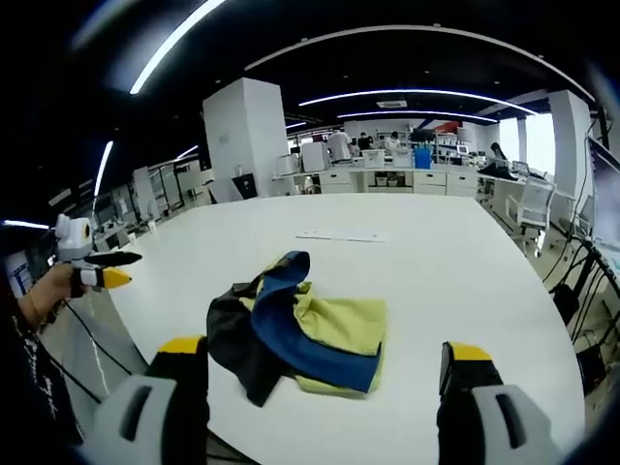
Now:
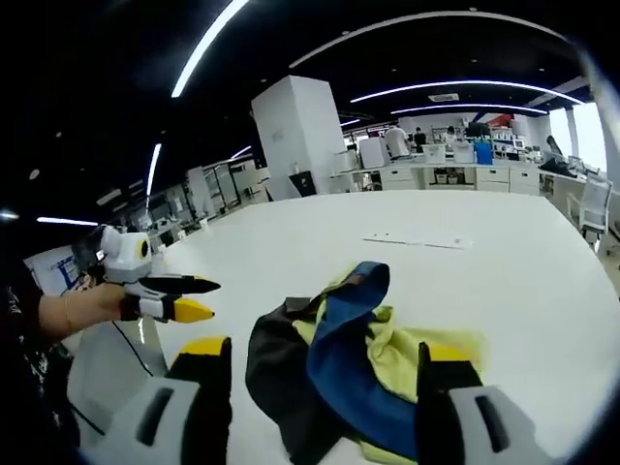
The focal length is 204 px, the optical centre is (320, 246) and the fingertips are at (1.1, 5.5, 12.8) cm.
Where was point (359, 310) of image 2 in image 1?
[286, 284]
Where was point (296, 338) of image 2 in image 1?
[243, 309]
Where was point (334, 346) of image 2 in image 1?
[269, 308]
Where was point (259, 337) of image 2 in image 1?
[214, 314]
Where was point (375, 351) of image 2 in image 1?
[299, 312]
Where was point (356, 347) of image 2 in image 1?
[285, 309]
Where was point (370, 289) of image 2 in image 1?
[295, 270]
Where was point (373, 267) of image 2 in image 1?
[297, 254]
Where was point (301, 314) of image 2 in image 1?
[246, 292]
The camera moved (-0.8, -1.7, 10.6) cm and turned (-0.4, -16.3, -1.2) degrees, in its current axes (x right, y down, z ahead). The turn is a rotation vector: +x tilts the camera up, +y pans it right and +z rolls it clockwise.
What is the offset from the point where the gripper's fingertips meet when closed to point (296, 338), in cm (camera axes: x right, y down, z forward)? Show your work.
Match in image 1: (243, 309)
Lens distortion: small
With the camera's turn undone = (243, 309) rotated by (0.4, 16.3, 1.2) degrees = (303, 303)
Disparity in y = 303 - 338 = -35 px
Pixels from centre = 303 - 246 = 57 px
Depth = (focal length * move down - pixels from centre * move ahead) / disparity = (204 * (-1.7) - 57 * 10.6) / (-35) = (-346.8 - 604.2) / (-35) = -951 / (-35) = 27.2 cm
Right of the camera ~ -3.3 cm
Down from the camera ~ 13.3 cm
From the fingertips = (right, down, depth) - fingertips = (-3.3, 13.3, 27.2) - (1.1, 5.5, 12.8) = (-4.4, 7.8, 14.4) cm
Is that point where the fingertips would close? no
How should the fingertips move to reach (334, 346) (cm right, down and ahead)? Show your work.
Match in image 1: (269, 308)
Lens distortion: too large to triangulate
Depth by eye ~ 20.6 cm
Right of the camera ~ 1.6 cm
Down from the camera ~ 11.0 cm
From the fingertips = (right, down, depth) - fingertips = (1.6, 11.0, 20.6) - (1.1, 5.5, 12.8) = (0.5, 5.5, 7.8) cm
Is that point where the fingertips would close? no
